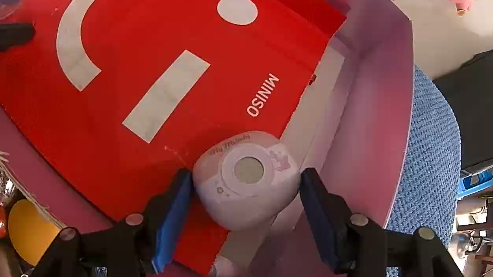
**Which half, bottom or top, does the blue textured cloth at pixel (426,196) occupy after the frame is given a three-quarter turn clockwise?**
top

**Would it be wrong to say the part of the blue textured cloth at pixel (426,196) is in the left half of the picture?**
yes

